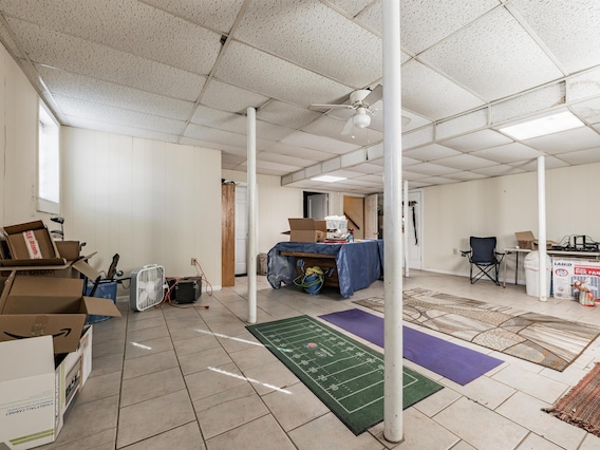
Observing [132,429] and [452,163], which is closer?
[132,429]

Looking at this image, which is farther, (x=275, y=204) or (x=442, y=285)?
(x=275, y=204)

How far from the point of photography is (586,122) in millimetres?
2981

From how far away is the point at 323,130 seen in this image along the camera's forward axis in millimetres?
3931

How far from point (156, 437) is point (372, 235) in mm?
7999

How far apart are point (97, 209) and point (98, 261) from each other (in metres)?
0.78

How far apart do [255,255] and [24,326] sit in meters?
2.00

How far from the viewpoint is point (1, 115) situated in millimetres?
2264

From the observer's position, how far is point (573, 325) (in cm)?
304

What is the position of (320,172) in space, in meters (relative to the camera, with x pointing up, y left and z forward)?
(1.15, -0.47, 5.94)

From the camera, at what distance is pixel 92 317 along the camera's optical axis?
3355 millimetres

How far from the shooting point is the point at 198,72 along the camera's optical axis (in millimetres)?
2585

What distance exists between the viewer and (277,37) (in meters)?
2.07

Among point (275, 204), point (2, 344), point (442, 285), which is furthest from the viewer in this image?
point (275, 204)

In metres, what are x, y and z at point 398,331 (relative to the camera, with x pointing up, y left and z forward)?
(-0.55, -0.52, 1.39)

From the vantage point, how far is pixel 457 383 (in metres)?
1.92

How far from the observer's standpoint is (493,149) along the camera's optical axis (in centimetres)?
411

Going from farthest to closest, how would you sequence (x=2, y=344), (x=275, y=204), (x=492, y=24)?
1. (x=275, y=204)
2. (x=492, y=24)
3. (x=2, y=344)

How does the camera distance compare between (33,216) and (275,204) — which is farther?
(275,204)

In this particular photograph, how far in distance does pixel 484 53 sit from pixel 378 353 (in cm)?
266

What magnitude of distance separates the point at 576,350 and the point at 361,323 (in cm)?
199

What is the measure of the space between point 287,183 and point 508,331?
5.54 meters

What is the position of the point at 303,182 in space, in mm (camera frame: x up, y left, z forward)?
(1107, -117, 7026)
